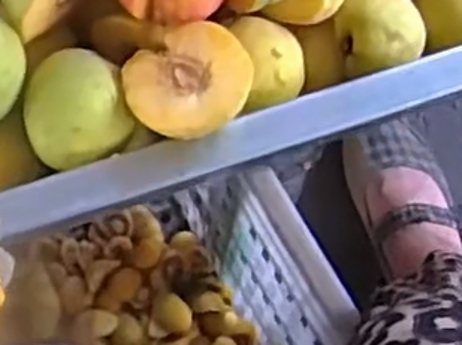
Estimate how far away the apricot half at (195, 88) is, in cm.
42.3
